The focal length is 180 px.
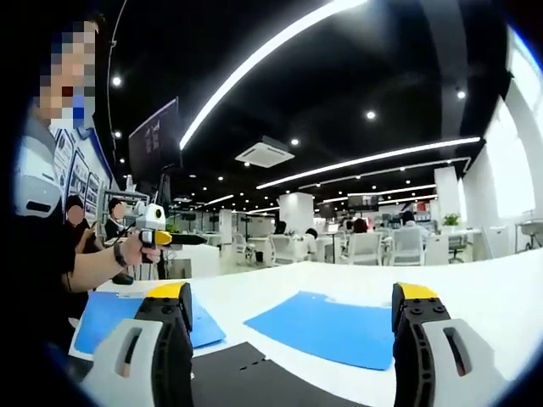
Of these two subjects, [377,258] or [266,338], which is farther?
[377,258]

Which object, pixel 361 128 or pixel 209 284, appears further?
pixel 361 128

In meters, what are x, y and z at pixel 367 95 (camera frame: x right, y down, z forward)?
(1.200, -1.715, 2.204)

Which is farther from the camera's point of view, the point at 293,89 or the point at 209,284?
the point at 293,89

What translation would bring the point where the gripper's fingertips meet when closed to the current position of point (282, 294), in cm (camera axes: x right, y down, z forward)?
(-3.5, 23.7, 41.5)

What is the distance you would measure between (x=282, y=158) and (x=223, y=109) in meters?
1.716

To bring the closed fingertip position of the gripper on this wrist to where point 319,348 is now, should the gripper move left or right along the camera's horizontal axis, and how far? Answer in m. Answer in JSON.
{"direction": "right", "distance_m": 0.039}

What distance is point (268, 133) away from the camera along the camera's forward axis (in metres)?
3.272

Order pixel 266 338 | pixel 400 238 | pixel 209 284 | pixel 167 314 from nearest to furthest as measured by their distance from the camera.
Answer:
1. pixel 167 314
2. pixel 266 338
3. pixel 209 284
4. pixel 400 238

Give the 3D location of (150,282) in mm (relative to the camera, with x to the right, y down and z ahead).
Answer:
(-514, 283, 467)

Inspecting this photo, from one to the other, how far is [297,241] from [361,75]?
2.635m

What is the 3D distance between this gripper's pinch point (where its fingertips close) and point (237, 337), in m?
0.278

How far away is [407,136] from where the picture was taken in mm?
3109

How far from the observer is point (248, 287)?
0.605m

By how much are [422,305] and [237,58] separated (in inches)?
96.67

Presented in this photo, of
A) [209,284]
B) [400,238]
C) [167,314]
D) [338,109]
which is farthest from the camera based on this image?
[338,109]

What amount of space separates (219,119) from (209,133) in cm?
50.3

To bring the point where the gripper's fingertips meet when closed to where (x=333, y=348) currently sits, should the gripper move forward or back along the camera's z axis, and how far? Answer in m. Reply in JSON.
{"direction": "forward", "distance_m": 0.103}

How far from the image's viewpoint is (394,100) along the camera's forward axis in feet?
7.191

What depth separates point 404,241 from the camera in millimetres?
2102

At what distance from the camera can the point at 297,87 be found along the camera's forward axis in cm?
216.6

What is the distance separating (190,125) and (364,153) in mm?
3787

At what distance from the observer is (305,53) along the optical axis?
1.567 metres

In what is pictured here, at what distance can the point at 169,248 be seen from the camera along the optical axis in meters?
0.378

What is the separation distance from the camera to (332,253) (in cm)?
377.4

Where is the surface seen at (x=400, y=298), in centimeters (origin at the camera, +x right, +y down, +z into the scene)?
(6.7, 5.6, 8.4)

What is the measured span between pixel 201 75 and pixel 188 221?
187.62 inches
